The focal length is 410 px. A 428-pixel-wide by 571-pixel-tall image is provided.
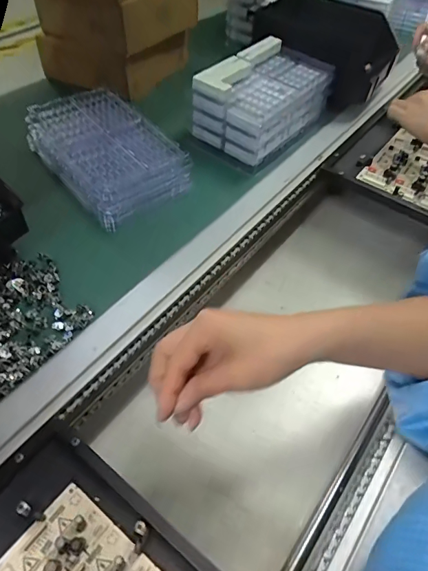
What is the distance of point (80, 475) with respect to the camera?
32.7 centimetres

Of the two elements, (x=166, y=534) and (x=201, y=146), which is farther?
(x=201, y=146)

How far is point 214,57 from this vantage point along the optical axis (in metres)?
0.857

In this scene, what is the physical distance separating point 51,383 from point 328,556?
0.268m

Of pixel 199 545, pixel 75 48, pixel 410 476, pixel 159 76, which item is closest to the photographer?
pixel 410 476

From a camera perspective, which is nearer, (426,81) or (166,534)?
(166,534)

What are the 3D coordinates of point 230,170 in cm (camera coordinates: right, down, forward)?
(2.4, -16.7, 59.4)

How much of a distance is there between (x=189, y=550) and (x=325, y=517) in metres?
0.150

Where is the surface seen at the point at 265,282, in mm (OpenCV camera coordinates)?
(74, -4, 587)

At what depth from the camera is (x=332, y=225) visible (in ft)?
2.211

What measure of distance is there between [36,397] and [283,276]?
354mm

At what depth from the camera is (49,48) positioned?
646 millimetres

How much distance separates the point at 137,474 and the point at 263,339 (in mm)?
236

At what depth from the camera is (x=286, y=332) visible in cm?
29.7

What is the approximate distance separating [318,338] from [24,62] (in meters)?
0.677

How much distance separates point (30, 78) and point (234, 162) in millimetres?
392

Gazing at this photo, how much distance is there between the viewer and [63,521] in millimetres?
309

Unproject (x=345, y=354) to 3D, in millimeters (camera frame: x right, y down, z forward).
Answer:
(106, 56, 329)

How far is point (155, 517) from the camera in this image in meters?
0.305

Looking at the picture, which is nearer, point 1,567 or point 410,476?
point 1,567

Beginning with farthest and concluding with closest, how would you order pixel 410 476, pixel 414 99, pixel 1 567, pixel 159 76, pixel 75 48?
pixel 159 76 > pixel 75 48 > pixel 414 99 > pixel 410 476 > pixel 1 567

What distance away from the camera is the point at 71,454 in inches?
13.16

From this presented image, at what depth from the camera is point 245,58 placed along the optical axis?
0.587m
